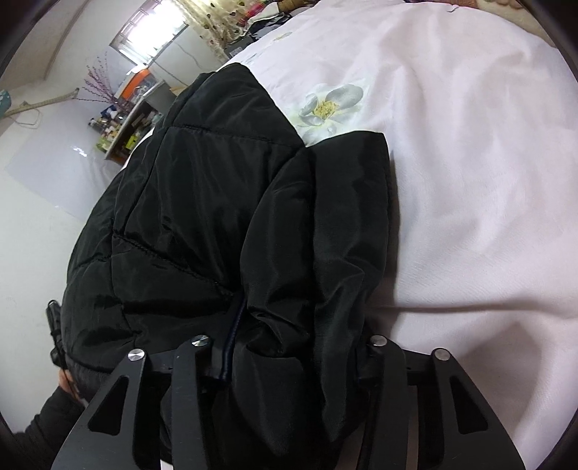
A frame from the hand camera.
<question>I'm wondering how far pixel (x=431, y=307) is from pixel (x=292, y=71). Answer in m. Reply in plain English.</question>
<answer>Approximately 0.346 m.</answer>
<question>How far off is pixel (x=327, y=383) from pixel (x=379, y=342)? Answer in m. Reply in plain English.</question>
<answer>Straight line: 0.025 m.</answer>
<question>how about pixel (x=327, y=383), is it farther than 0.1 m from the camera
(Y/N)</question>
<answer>N</answer>
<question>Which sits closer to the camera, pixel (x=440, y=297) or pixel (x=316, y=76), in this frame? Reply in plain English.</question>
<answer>That's pixel (x=440, y=297).</answer>
